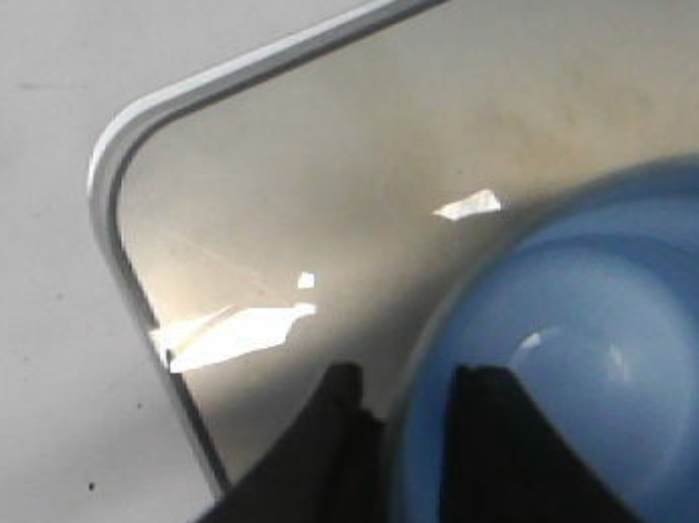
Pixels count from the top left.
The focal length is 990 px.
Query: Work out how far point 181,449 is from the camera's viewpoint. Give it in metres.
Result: About 0.226 metres from the camera.
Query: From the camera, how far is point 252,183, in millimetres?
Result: That's 187 millimetres.
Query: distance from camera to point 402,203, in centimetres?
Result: Maybe 18.5 centimetres.
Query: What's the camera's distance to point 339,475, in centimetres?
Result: About 10.0 centimetres from the camera.
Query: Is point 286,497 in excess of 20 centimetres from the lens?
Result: no
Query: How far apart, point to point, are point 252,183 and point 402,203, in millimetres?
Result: Straight line: 28 millimetres.
